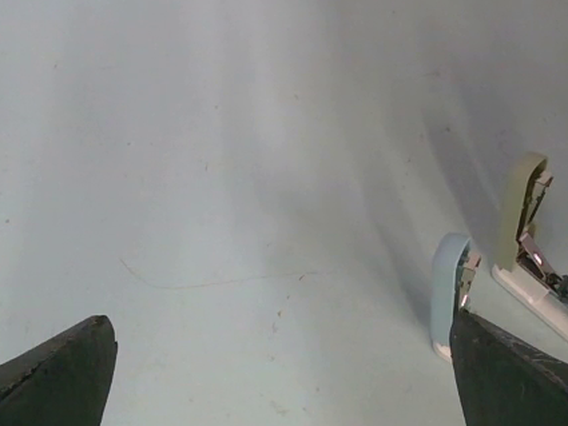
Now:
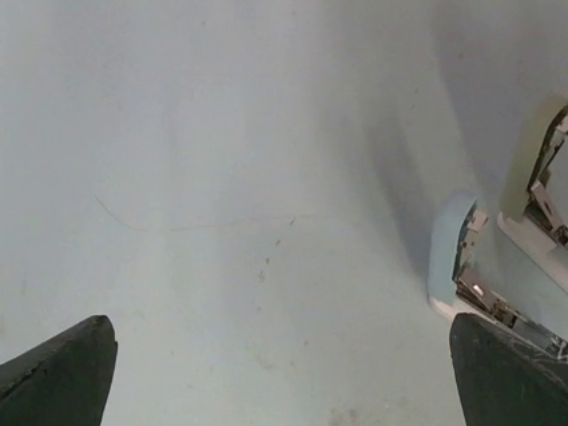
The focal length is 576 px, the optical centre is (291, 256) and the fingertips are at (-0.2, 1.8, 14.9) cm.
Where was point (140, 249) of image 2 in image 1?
[161, 304]
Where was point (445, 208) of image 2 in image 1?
[440, 251]
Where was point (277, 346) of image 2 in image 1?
[290, 393]
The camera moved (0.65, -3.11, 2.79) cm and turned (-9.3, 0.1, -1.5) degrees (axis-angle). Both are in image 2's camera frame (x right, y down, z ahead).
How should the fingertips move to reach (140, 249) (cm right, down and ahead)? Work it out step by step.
Same point in image 1: (161, 304)
Lens distortion: small
Corrected for the turn = (161, 304) rotated by (9.3, -0.1, 1.5) degrees = (160, 207)
Parallax in y = 207 − 249 = -42 px
Pixels from centre = 207 − 256 = -49 px
Depth = (focal length × move down − pixels from centre × move ahead) ÷ parallax = (576 × (-3.11) − (-49) × 2.79) ÷ (-42) = (-1791.36 − (-136.71)) ÷ (-42) = -1654.65 ÷ (-42) = 39.4 cm
Right of the camera = (x − centre x) × depth ÷ focal length = (140 − 291) × 39.4 ÷ 576 = -10.3 cm
Down from the camera = (y − centre y) × depth ÷ focal length = (249 − 256) × 39.4 ÷ 576 = -0.5 cm
Offset = (right, down, depth) − fingertips = (-10.3, -0.5, 39.4) − (-0.2, 1.8, 14.9) = (-10.1, -2.3, 24.5) cm
Between the fingers? no
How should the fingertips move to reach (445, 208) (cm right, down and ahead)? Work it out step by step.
Same point in image 1: (440, 251)
Lens distortion: small
Corrected for the turn = (440, 251) rotated by (9.3, -0.1, 1.5) degrees = (442, 161)
Parallax in y = 161 − 208 = -47 px
Pixels from centre = 161 − 256 = -95 px
Depth = (focal length × move down − pixels from centre × move ahead) ÷ parallax = (576 × (-3.11) − (-95) × 2.79) ÷ (-47) = (-1791.36 − (-265.05)) ÷ (-47) = -1526.31 ÷ (-47) = 32.5 cm
Right of the camera = (x − centre x) × depth ÷ focal length = (445 − 291) × 32.5 ÷ 576 = 8.7 cm
Down from the camera = (y − centre y) × depth ÷ focal length = (208 − 256) × 32.5 ÷ 576 = -2.7 cm
Offset = (right, down, depth) − fingertips = (8.7, -2.7, 32.5) − (-0.2, 1.8, 14.9) = (8.9, -4.5, 17.6) cm
Between the fingers? no
